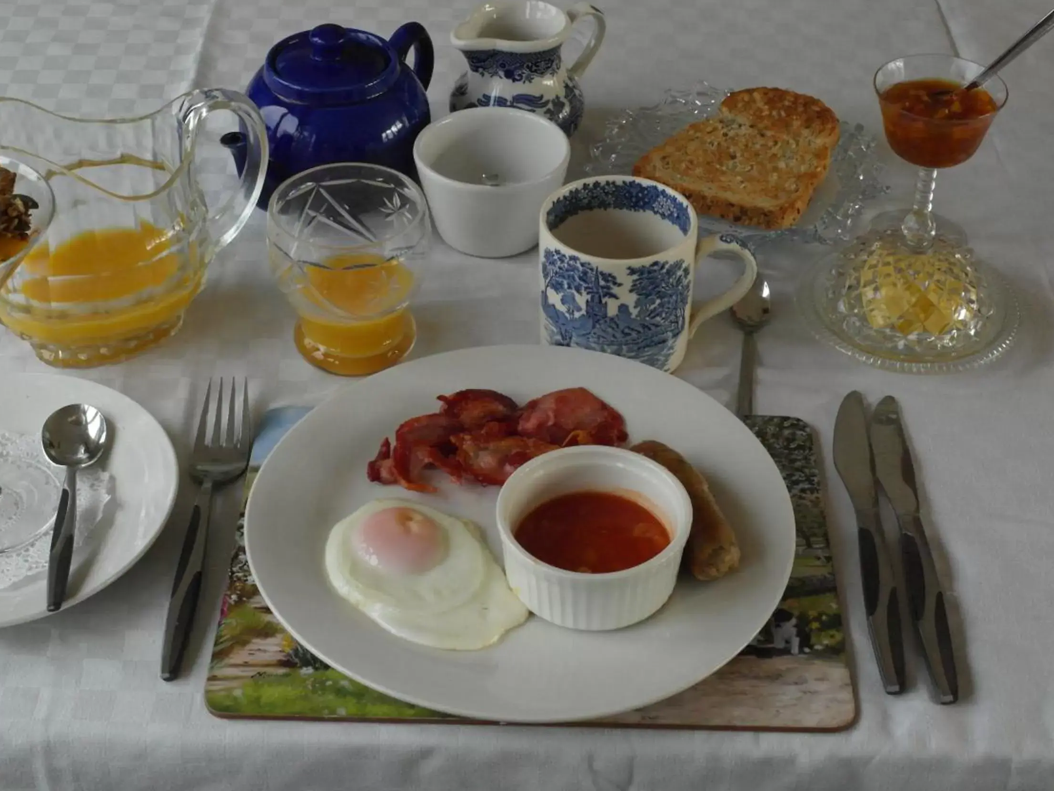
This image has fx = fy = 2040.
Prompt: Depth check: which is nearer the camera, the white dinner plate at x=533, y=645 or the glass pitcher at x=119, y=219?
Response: the white dinner plate

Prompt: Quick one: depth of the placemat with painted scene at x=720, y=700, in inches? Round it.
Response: 35 in

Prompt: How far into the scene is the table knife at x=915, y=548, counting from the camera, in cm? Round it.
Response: 95 cm

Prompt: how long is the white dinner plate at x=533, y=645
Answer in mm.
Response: 248 mm

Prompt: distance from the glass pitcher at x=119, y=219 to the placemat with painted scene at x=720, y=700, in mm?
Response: 427 mm

